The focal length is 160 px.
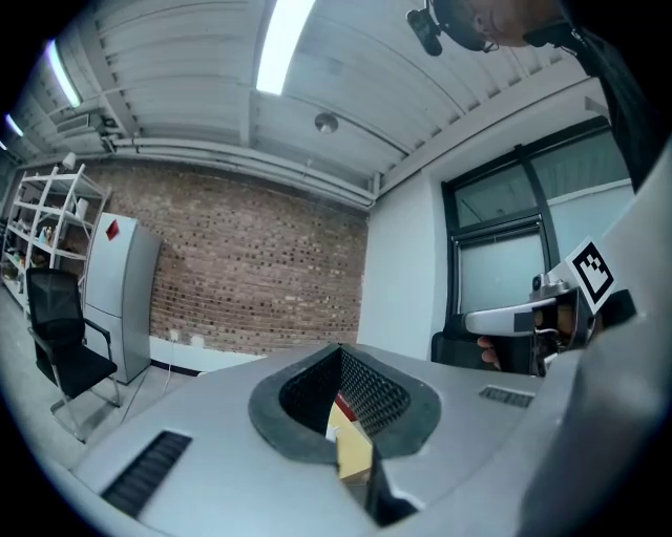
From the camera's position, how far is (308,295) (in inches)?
74.45

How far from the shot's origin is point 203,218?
1438mm

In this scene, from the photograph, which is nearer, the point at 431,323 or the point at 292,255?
the point at 431,323

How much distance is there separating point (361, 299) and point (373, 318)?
0.370 meters

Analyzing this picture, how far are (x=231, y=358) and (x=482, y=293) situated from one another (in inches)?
102.60

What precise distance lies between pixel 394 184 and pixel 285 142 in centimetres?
143.9

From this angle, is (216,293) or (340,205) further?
(340,205)

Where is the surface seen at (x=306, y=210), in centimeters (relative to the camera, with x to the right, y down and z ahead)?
(-41.1, -73.5, 198.4)

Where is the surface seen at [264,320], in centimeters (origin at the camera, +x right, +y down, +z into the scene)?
(-82.9, 61.4, 164.1)

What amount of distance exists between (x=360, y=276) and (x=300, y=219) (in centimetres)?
112.6

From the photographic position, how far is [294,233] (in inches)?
74.54

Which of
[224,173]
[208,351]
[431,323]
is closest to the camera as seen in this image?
[431,323]

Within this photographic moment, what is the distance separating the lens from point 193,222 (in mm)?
1386

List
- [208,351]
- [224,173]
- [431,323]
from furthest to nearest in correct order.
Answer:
[224,173], [208,351], [431,323]

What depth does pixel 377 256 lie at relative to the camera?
6.727 ft

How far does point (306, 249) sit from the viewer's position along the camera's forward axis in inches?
76.25

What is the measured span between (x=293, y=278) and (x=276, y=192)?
1.116 meters

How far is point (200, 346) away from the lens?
129.1cm

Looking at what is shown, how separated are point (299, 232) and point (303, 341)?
1.353 m

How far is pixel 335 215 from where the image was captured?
215.8 cm

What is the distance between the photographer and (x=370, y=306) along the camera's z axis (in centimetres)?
200.2

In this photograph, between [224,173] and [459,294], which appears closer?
[459,294]

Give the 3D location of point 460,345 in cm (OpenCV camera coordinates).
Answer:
(75.9, 49.2, 77.2)
